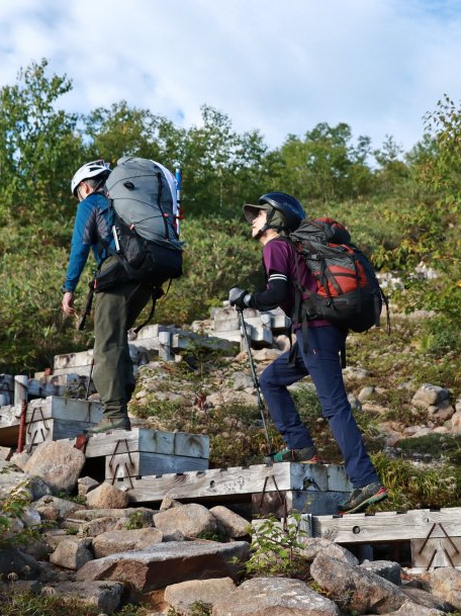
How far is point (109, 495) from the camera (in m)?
6.21
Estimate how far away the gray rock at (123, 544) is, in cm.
503.9
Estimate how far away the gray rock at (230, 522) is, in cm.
568.4
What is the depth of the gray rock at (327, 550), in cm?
483.6
